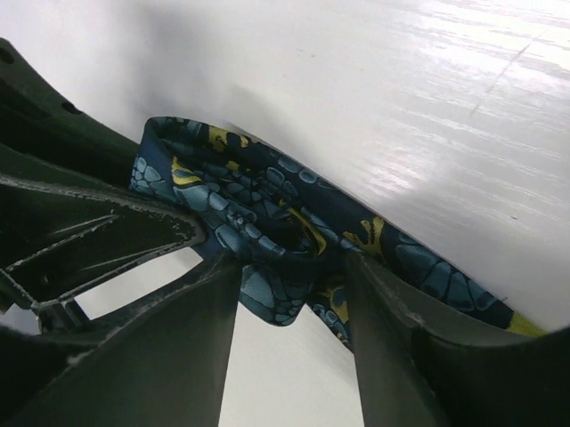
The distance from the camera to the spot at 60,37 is 30 cm.
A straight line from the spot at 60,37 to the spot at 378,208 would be 30 cm long.
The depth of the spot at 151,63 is 22 cm.
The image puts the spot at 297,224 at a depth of 15 cm.
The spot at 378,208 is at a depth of 14 cm.
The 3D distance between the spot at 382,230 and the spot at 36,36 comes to 35 cm.
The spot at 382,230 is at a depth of 14 cm.
